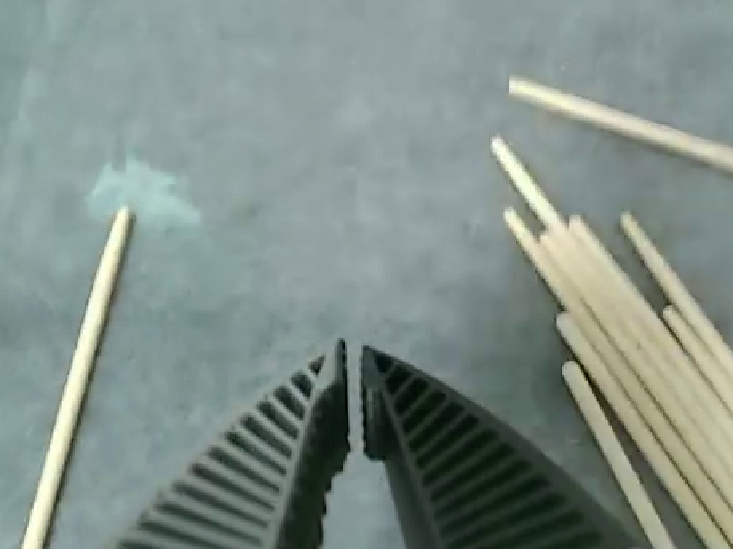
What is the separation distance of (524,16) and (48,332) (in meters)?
0.21

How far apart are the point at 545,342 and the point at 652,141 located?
0.273ft

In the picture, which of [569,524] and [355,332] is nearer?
[569,524]

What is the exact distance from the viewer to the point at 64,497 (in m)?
0.24

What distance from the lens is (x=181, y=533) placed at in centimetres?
8.8

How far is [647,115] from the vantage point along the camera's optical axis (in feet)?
0.83

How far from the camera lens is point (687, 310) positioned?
0.23 metres

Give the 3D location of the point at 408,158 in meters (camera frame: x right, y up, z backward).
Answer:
(0.015, 0.042, -0.259)

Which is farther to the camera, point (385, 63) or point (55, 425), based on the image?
point (385, 63)

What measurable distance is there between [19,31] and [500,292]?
21.8 centimetres

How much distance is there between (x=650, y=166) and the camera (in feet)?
0.81

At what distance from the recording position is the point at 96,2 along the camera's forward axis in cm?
29.5

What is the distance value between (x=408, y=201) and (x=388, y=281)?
0.03m

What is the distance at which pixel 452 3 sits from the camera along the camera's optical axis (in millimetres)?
277

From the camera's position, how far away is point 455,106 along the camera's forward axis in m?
0.26

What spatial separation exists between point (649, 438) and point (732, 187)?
9.2 cm

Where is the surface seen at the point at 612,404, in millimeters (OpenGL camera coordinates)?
(77, -41, -223)

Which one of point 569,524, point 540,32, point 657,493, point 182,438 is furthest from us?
point 540,32

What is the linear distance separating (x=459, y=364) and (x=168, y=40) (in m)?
0.17

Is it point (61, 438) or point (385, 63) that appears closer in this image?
point (61, 438)

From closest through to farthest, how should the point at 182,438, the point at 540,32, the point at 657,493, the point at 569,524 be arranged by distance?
1. the point at 569,524
2. the point at 657,493
3. the point at 182,438
4. the point at 540,32

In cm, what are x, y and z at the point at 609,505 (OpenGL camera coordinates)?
(7.3, -7.0, -21.7)

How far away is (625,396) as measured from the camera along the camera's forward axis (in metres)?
0.22
